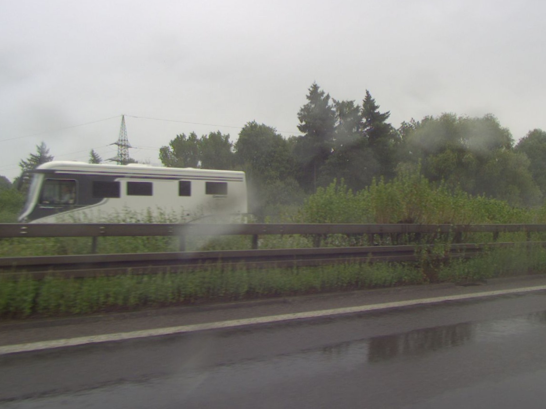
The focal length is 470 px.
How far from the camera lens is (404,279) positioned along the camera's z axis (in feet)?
30.1

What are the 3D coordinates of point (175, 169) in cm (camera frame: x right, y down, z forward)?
(-411, -139, 1988)

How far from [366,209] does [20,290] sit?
814 cm

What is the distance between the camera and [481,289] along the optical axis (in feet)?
28.2

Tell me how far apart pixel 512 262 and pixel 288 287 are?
6.02m

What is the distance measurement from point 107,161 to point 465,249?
13805 mm

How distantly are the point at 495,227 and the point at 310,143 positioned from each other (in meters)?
56.0

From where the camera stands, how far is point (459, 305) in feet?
33.5

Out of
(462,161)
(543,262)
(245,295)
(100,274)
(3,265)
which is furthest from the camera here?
(462,161)

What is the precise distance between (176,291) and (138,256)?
2.47ft

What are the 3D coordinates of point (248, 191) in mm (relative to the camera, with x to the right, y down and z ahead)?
(-1129, -549, 21624)

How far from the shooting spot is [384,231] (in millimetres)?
10021

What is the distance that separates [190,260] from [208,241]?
2.21 m

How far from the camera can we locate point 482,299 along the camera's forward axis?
33.4 feet

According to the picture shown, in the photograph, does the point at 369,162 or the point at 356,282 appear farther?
the point at 369,162

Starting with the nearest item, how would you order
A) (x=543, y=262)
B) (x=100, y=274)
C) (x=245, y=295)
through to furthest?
(x=100, y=274) → (x=245, y=295) → (x=543, y=262)

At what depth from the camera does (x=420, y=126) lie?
64.5 meters

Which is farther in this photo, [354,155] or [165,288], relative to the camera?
[354,155]

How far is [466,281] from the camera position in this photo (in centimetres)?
989

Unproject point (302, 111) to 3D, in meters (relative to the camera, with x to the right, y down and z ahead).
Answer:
(4.41, -13.20, 69.41)

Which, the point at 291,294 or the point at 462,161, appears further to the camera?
the point at 462,161

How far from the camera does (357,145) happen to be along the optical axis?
5779cm

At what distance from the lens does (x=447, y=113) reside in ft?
192
